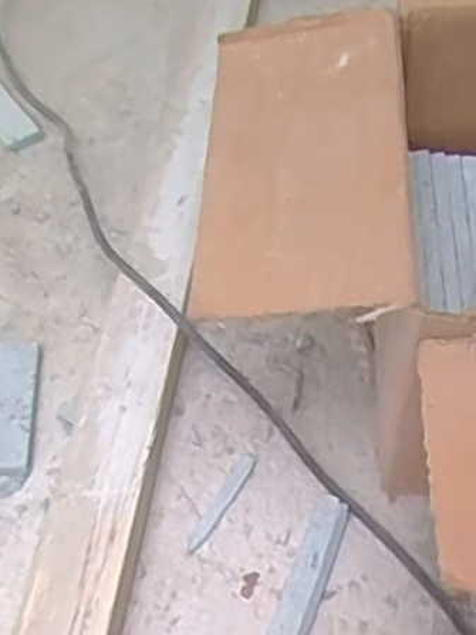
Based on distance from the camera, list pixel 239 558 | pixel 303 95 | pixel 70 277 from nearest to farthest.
1. pixel 303 95
2. pixel 239 558
3. pixel 70 277

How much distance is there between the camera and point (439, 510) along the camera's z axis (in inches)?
15.05

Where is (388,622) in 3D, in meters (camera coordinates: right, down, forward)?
(0.090, 0.182, 0.509)

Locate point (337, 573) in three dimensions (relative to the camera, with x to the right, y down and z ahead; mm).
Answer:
(61, 157, 528)

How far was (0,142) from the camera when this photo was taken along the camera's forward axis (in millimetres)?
767

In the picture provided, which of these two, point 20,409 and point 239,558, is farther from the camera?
point 20,409

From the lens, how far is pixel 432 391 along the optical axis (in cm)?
39.3

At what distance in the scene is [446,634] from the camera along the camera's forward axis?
0.500 meters

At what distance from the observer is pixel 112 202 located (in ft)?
2.374

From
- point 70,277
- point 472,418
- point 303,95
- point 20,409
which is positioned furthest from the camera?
point 70,277

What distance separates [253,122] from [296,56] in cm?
5.4

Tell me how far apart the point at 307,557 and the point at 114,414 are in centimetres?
15.2

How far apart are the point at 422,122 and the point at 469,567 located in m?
0.318

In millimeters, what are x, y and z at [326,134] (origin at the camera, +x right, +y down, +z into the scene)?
(46, -96, 450)

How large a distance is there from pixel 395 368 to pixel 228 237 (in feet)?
0.385

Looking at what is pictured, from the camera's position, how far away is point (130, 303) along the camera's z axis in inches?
24.10

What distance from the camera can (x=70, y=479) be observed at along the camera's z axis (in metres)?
0.531

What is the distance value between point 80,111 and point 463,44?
390 millimetres

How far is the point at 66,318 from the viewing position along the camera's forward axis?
0.654m

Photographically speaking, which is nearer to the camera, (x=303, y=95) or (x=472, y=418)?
(x=472, y=418)

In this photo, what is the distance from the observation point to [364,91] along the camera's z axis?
1.489 feet

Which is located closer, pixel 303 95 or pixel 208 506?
pixel 303 95

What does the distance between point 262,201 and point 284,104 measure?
2.51 inches
